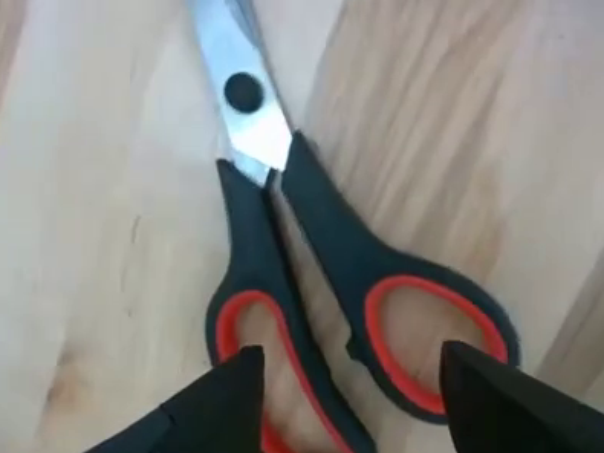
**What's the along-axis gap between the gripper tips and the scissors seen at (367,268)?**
Around 1.4 inches forward.

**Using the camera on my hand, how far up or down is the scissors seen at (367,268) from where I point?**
0.4 inches up in the wrist view.

